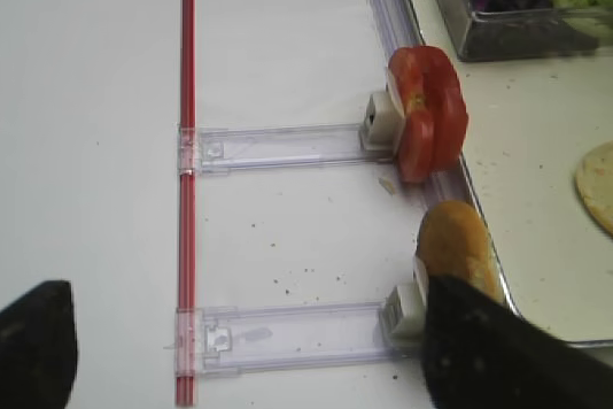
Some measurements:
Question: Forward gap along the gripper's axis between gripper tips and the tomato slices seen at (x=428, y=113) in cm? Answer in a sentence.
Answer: It's 22.9 cm.

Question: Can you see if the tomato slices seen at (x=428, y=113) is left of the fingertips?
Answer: No

